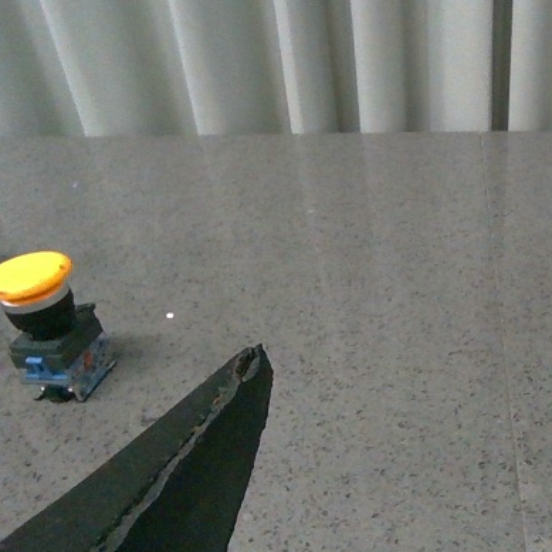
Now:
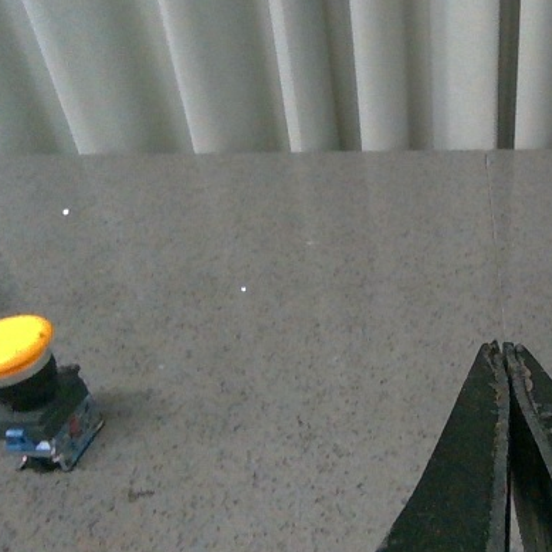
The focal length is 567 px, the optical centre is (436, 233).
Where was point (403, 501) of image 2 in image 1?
[400, 424]
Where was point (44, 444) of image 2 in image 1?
[61, 374]
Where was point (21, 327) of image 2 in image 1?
[43, 260]
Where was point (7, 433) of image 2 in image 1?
[27, 360]
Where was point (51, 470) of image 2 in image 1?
[68, 400]
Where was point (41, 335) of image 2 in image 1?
[62, 267]
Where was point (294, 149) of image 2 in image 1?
[295, 131]
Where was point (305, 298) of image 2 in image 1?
[307, 258]
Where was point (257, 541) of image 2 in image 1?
[262, 457]
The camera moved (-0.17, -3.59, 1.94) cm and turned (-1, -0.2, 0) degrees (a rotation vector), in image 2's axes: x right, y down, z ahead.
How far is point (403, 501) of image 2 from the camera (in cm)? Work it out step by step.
In image 1: (400, 424)
Lens distortion: small
Corrected for the turn = (400, 424) rotated by (1, 0.2, 0) degrees = (402, 413)
Shift in y = 413 - 501 = -88 px
Pixels from centre = 413 - 233 = 180 px
Depth = (focal length × move down - pixels from centre × move ahead) / shift = (567 × (-3.59) - 180 × 1.94) / (-88) = (-2035.53 - 349.2) / (-88) = -2384.73 / (-88) = 27.1 cm
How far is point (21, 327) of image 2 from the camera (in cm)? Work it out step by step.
In image 1: (43, 260)
Lens distortion: small
Corrected for the turn = (43, 260) rotated by (1, 0.2, 0) degrees = (46, 250)
Shift in y = 250 - 327 = -77 px
Pixels from centre = 250 - 233 = 17 px
Depth = (focal length × move down - pixels from centre × move ahead) / shift = (567 × (-3.59) - 17 × 1.94) / (-77) = (-2035.53 - 32.98) / (-77) = -2068.51 / (-77) = 26.9 cm
